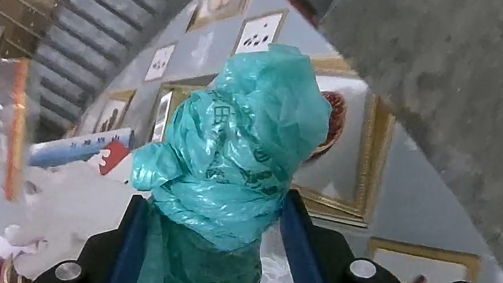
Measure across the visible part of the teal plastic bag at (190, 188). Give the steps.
Physical size ≈ 4.8 cm
Edge pixels: (133, 163), (270, 224)
Apparent size = √((270 − 133)² + (224 − 163)²) = 150 px
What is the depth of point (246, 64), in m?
0.106
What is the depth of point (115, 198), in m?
0.273
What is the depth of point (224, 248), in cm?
11.1
